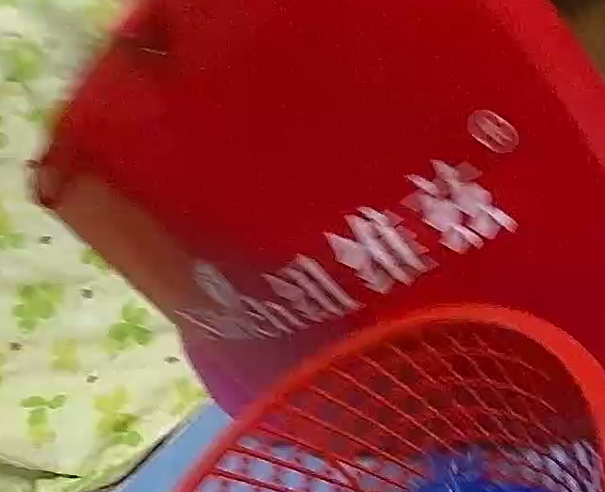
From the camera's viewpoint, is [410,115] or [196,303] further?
[196,303]

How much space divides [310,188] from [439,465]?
0.13m

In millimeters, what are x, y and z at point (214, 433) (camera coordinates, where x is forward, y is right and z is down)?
(727, -116, 246)

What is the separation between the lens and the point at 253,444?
29.6 cm

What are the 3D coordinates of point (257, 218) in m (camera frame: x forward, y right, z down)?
(0.267, -0.020, -0.013)

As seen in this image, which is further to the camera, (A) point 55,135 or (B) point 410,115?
(A) point 55,135

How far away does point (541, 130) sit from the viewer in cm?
20.5

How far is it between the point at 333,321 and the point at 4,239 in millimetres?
1015

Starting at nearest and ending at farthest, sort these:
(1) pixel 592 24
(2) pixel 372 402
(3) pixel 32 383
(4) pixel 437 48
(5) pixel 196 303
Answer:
(4) pixel 437 48
(2) pixel 372 402
(5) pixel 196 303
(1) pixel 592 24
(3) pixel 32 383

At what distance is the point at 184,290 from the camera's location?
349 mm

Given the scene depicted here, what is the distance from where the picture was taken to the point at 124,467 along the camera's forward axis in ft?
2.95

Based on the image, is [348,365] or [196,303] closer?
[348,365]

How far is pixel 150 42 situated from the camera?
224 mm

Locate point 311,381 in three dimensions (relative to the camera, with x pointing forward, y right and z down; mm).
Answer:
(295, 5, 70)

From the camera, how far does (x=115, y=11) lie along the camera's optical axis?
0.69 m

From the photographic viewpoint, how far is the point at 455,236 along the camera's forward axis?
0.24 meters

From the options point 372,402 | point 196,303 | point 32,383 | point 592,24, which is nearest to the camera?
point 372,402

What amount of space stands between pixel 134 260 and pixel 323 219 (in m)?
0.15

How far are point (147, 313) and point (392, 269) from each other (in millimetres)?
867

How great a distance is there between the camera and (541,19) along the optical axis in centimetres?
21.5

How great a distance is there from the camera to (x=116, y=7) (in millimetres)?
683

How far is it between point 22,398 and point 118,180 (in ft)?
3.15

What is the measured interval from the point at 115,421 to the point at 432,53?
951 millimetres
